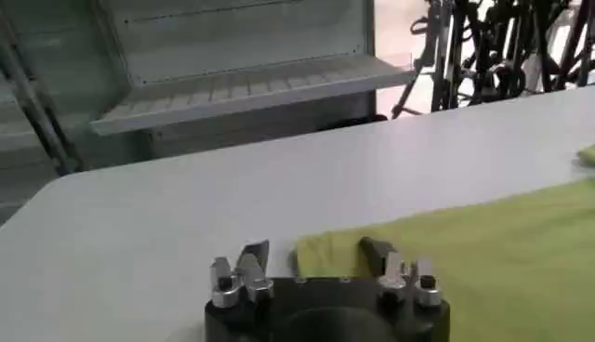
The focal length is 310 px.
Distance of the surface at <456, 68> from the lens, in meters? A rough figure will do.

about 1.02 m

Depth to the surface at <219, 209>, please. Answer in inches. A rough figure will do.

about 11 in

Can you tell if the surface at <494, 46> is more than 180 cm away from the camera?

nope

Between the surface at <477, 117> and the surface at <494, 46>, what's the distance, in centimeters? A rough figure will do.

about 87 cm

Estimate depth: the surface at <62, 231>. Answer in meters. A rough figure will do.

about 0.28 m

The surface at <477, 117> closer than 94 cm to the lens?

yep

